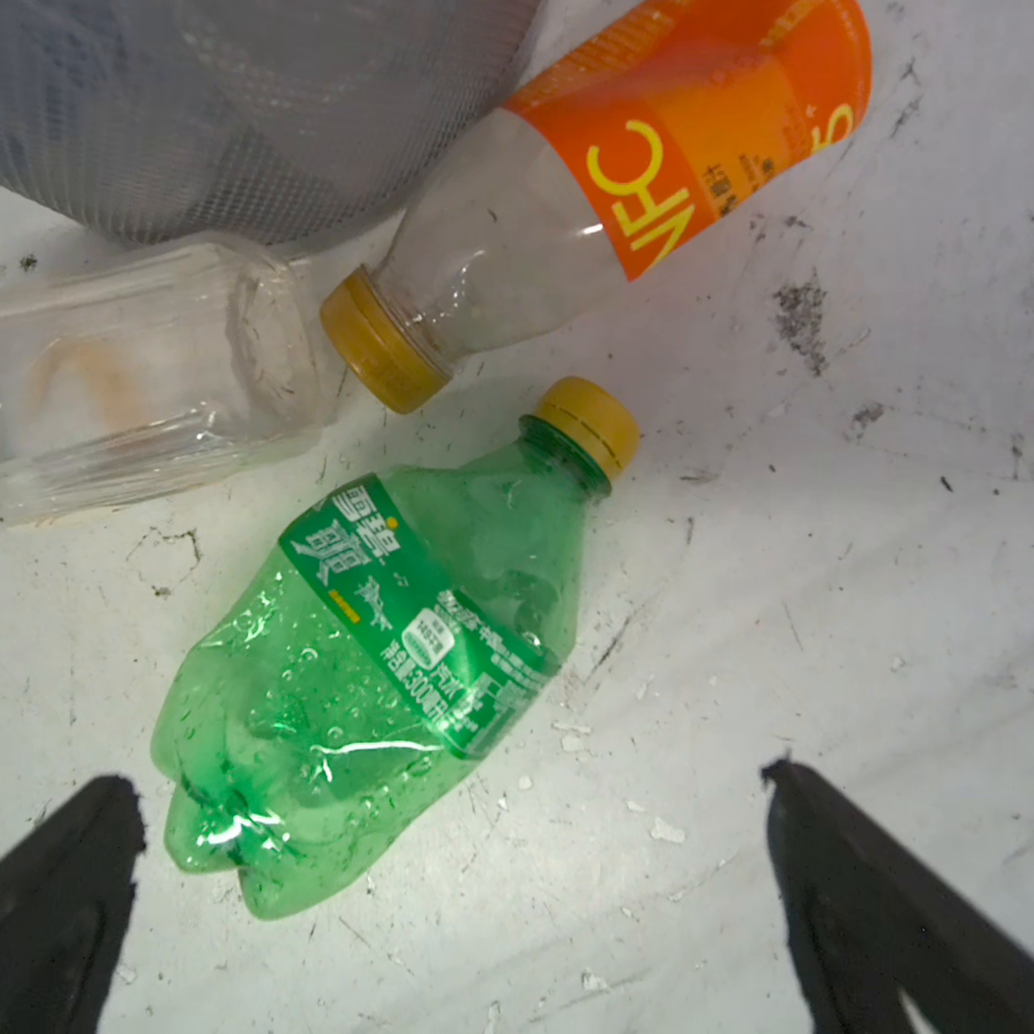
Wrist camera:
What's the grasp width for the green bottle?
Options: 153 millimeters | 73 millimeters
73 millimeters
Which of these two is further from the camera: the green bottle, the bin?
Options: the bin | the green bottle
the green bottle
